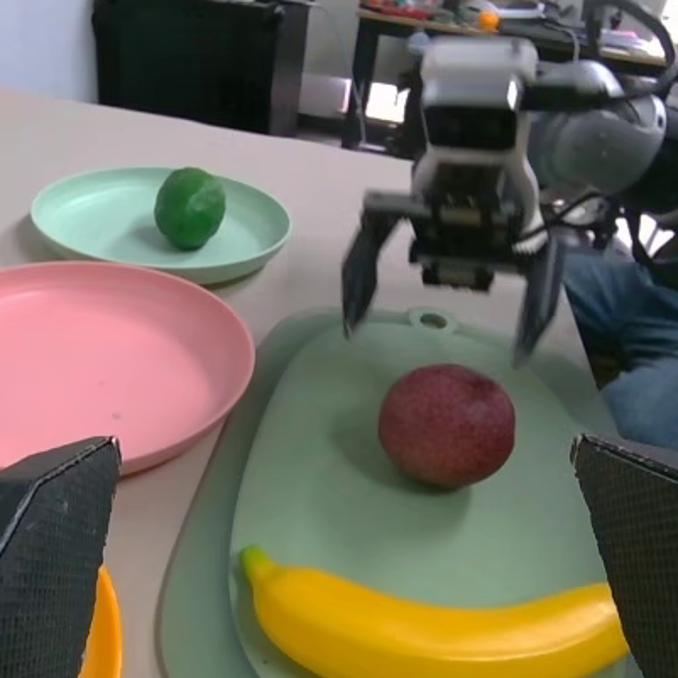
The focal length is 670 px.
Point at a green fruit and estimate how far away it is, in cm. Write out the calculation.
Location: (191, 202)
Edge pixels: (172, 242), (207, 173)
Span in pixels = sqrt((207 - 172)**2 + (242 - 173)**2) = 77 px
Real span ~ 5.8 cm
Depth = focal length * real span / span in pixels = 670 * 5.8 / 77 = 50.5 cm
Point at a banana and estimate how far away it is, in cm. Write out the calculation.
Location: (391, 650)
Edge pixels: (259, 619), (619, 657)
Span in pixels = sqrt((619 - 259)**2 + (657 - 619)**2) = 362 px
Real span ~ 13.2 cm
Depth = focal length * real span / span in pixels = 670 * 13.2 / 362 = 24.4 cm
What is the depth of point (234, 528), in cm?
28.2
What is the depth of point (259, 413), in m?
0.352
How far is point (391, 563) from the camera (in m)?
0.278
